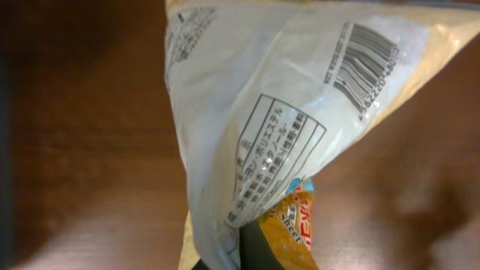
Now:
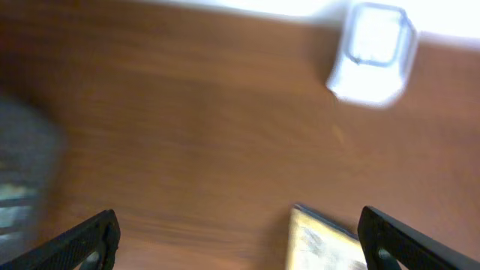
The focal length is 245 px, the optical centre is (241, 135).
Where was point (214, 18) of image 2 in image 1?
out of view
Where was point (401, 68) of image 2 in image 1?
out of view
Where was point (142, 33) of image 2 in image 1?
out of view
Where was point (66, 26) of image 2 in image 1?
out of view
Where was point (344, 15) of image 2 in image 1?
out of view
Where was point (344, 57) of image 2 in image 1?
out of view
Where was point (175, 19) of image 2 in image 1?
out of view
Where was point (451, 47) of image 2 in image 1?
out of view
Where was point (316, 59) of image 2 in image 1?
out of view
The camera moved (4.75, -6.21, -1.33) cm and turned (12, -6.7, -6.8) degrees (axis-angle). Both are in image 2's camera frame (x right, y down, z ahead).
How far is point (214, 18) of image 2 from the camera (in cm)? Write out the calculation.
Same point in image 1: out of view, so can't triangulate
Depth by eye ≈ 45.8 cm
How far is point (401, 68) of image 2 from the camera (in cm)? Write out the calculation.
Same point in image 1: out of view, so can't triangulate
Depth by eye ≈ 35.6 cm
